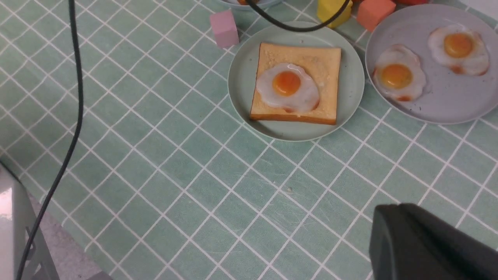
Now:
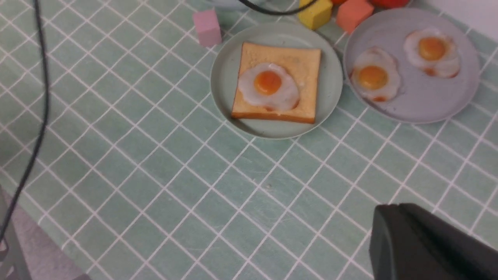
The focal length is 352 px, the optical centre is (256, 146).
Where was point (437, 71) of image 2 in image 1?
[464, 69]
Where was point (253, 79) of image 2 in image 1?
[272, 80]
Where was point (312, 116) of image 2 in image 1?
[333, 117]
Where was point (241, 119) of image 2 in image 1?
[260, 121]
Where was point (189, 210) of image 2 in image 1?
[209, 214]
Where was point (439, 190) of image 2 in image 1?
[470, 193]
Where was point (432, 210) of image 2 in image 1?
[461, 215]
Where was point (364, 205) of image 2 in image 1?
hidden
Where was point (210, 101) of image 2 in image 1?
[228, 103]
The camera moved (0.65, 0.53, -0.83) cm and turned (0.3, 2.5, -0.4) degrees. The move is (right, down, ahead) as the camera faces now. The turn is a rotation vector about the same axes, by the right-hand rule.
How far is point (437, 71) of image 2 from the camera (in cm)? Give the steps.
In image 1: (464, 69)
Lens distortion: small
Without the rotation = (464, 69) rotated by (-0.3, -2.5, 0.4) degrees = (444, 74)
Parallax in x = 444 − 437 = 7 px, too small to triangulate
Estimated depth ≈ 50.6 cm
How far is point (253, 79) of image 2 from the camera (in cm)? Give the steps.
In image 1: (272, 80)
Lens distortion: small
Without the rotation = (272, 80) rotated by (-0.3, -2.5, 0.4) degrees = (257, 82)
Parallax in x = 257 − 253 = 4 px, too small to triangulate
Estimated depth ≈ 49.9 cm
